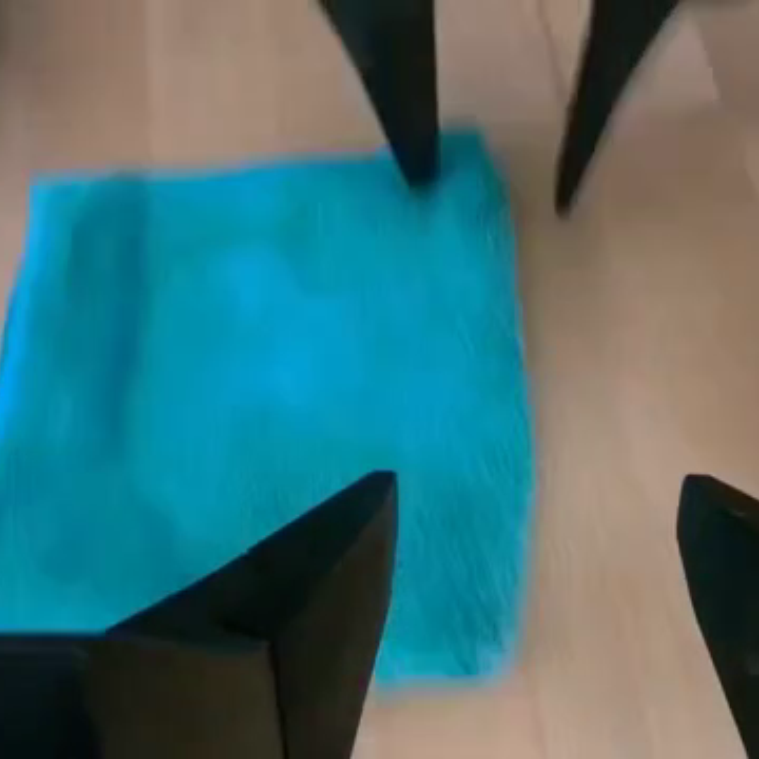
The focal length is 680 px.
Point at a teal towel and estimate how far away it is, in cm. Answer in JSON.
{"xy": [262, 346], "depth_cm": 19.5}
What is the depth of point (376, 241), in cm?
19.9
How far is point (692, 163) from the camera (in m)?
0.199
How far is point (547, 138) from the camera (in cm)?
20.8
